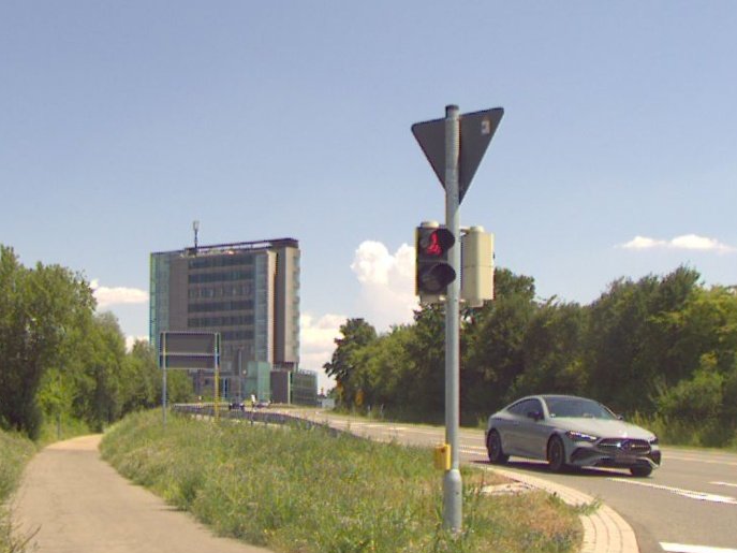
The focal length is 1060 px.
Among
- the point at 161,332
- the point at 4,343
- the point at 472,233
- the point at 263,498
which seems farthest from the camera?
the point at 4,343

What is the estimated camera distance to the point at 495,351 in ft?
223

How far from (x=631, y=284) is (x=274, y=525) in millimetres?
48469

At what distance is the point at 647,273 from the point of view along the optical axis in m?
56.7

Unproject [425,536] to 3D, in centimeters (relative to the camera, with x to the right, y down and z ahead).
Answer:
(45, 203, 867)

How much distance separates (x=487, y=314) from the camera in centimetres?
6955

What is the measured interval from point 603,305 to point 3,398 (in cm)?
3155

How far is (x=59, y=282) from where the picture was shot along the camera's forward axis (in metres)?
43.3

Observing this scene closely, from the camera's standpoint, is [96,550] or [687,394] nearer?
[96,550]

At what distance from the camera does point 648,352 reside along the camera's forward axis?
2171 inches

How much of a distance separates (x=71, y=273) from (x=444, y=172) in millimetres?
40460

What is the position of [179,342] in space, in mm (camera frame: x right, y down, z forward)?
(-6928, 2290, 38472)

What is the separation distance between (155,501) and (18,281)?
29523mm

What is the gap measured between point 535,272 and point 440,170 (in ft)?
224

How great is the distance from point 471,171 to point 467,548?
9.71ft

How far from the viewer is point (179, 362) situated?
126 feet

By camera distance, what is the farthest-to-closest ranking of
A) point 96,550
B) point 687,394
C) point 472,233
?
1. point 687,394
2. point 96,550
3. point 472,233

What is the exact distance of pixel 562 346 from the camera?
61.8 meters

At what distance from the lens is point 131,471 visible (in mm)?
25592

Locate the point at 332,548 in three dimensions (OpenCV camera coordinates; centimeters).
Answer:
(-34, 241, 971)

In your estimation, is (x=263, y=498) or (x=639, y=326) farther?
(x=639, y=326)

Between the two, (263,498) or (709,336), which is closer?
(263,498)

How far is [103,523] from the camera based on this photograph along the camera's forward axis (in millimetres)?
13409
